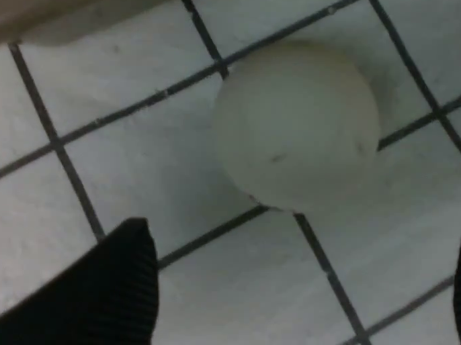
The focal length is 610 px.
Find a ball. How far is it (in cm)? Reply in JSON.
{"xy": [296, 114], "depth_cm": 13.1}
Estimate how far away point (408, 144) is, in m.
0.169
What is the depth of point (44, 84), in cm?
16.9
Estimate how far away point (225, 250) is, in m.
0.160
